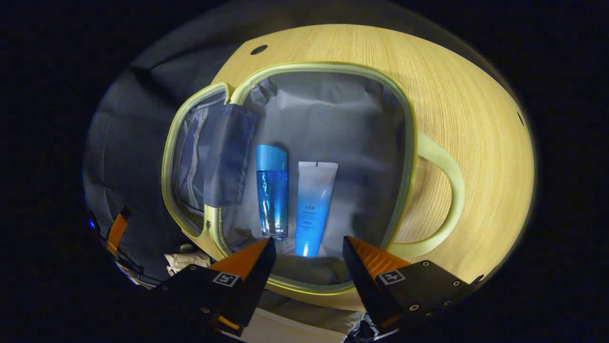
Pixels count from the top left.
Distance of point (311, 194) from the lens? 18.4 centimetres
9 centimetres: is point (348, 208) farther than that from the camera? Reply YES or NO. YES
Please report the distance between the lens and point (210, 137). 23.9 centimetres
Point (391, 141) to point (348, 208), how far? 10.1 centimetres
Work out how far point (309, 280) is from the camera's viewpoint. 13.9 centimetres
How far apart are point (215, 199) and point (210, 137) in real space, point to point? 14.8 centimetres
